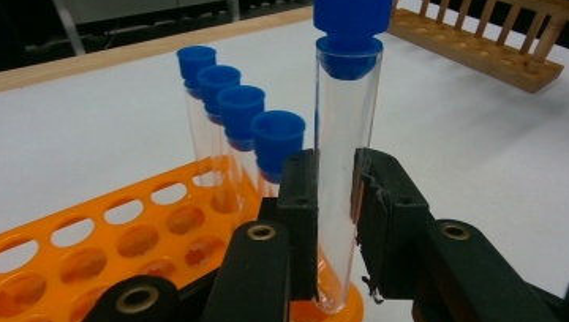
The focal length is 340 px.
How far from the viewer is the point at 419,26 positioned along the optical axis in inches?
18.31

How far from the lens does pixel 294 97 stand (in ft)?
1.144

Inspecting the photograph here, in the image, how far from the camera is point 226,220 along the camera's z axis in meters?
0.166

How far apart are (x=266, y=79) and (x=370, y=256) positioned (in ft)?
1.029

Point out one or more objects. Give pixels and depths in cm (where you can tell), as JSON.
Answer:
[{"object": "wooden rack", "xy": [484, 26], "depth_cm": 42.7}, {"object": "orange rack", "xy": [89, 254], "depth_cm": 15.6}, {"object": "clear test tube", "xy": [342, 174]}]

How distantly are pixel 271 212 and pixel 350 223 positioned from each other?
0.021m

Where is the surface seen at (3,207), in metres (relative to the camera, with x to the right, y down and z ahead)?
(-0.185, 0.031, 0.237)

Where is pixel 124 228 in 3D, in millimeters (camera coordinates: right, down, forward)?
(-74, 31, 163)

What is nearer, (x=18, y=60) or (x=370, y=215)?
(x=370, y=215)

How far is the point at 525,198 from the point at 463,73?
203 mm

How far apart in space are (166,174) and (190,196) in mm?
22

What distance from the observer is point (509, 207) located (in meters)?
0.237

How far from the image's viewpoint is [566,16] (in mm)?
313

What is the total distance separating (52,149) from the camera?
0.285 metres

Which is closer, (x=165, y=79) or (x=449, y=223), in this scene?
(x=449, y=223)

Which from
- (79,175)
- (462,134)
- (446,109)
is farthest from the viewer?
(446,109)

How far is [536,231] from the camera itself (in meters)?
0.220

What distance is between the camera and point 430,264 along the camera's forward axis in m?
0.067
